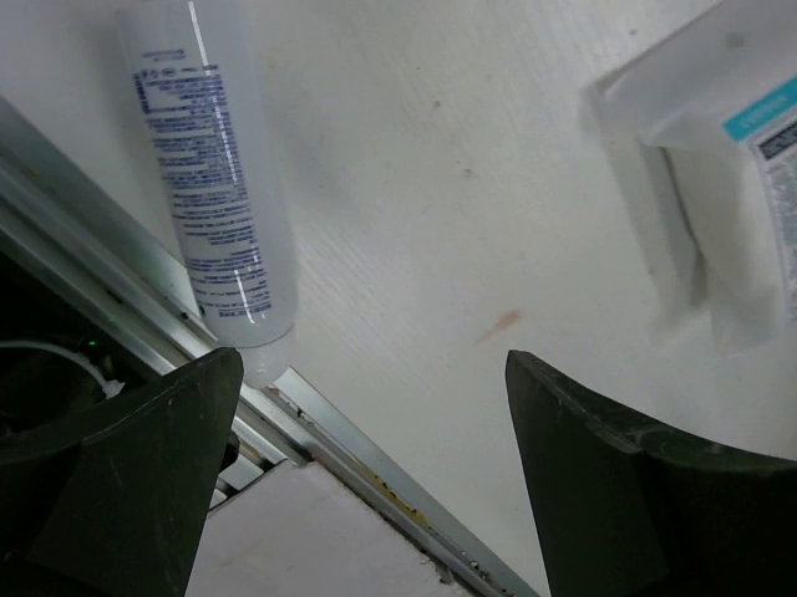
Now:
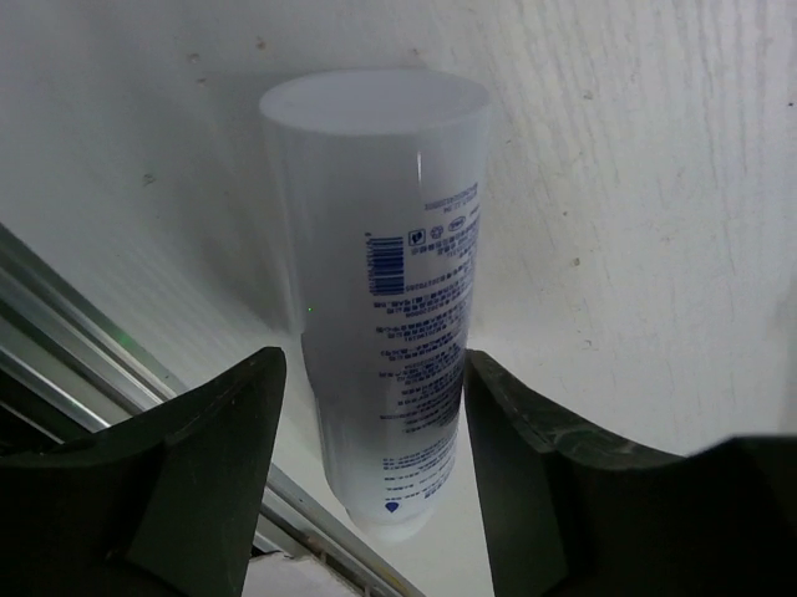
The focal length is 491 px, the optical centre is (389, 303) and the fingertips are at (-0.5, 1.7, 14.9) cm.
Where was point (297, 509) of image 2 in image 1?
[297, 421]
